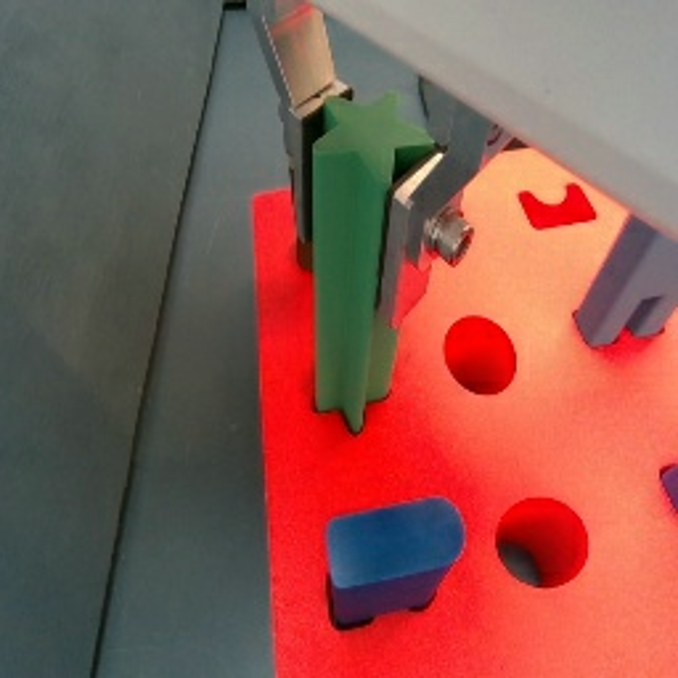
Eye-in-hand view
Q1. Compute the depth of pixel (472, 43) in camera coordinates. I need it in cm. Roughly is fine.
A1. ~7 cm

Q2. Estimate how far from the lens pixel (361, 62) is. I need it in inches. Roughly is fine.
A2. ~17 in

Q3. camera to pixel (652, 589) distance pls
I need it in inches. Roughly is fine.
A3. ~6 in

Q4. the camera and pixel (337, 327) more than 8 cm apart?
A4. yes

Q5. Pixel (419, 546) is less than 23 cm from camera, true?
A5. yes

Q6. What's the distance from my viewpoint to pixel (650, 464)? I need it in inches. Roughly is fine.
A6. ~7 in

